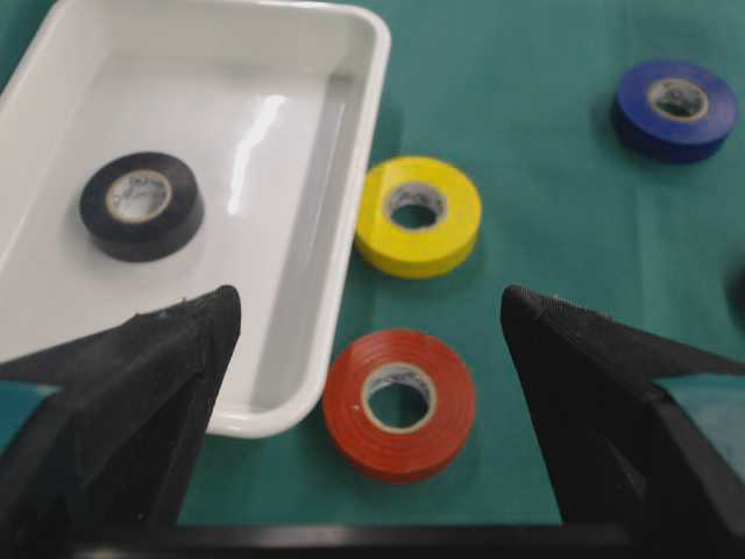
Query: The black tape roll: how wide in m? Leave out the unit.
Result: 0.06
